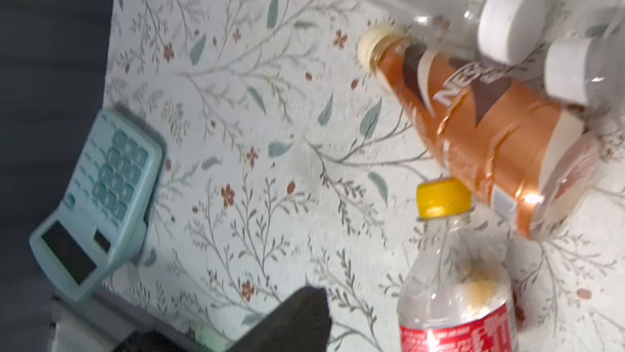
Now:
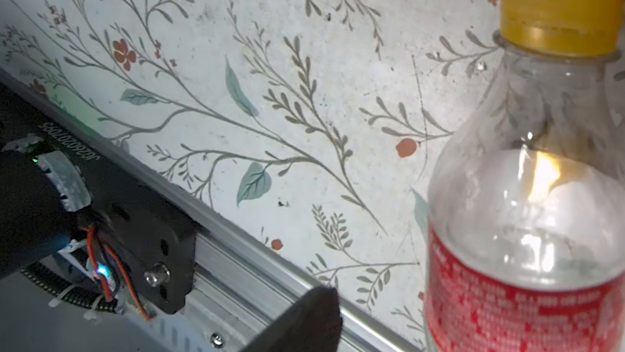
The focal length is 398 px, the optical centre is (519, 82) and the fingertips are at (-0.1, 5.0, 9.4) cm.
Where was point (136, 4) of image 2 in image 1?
[258, 255]
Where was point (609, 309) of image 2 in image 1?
[479, 339]
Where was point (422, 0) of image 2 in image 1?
[402, 210]
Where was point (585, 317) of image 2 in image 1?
[464, 343]
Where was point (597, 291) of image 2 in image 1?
[468, 327]
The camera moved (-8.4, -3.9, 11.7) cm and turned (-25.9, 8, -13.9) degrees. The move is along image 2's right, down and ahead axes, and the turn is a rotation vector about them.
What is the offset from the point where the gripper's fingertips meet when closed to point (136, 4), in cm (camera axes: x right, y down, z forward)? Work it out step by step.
Match in image 1: (258, 255)
Lens distortion: small
With the camera's turn undone = (258, 255) rotated by (25.9, -8, 13.9) degrees = (173, -2)
Parallax in x = 173 - 136 = 37 px
Pixels from centre = 173 - 519 = -346 px
Depth = (focal length * move right - pixels from centre * move ahead) / parallax = (398 * (-8.4) - (-346) * 11.7) / 37 = (-3343.2 - (-4048.2)) / 37 = 705 / 37 = 19.1 cm
Right of the camera ≈ -18.4 cm
Down from the camera ≈ -3.5 cm
From the fingertips = (right, down, depth) - fingertips = (-18.4, -3.5, 19.1) - (-0.1, 5.0, 9.4) = (-18.3, -8.5, 9.7) cm
Would the fingertips close on that exact spot? no
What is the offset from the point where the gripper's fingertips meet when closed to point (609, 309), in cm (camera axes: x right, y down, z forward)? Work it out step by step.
Match in image 1: (479, 339)
Lens distortion: small
With the camera's turn undone = (479, 339) rotated by (25.9, -8, 13.9) degrees = (398, 115)
Parallax in x = 398 - 609 = -211 px
Pixels from centre = 398 - 519 = -121 px
Depth = (focal length * move right - pixels from centre * move ahead) / parallax = (398 * (-8.4) - (-121) * 11.7) / (-211) = (-3343.2 - (-1415.7)) / (-211) = -1927.5 / (-211) = 9.1 cm
Right of the camera ≈ 2.1 cm
Down from the camera ≈ 4.9 cm
From the fingertips = (right, down, depth) - fingertips = (2.1, 4.9, 9.1) - (-0.1, 5.0, 9.4) = (2.2, -0.1, -0.3) cm
Would the fingertips close on that exact spot? maybe
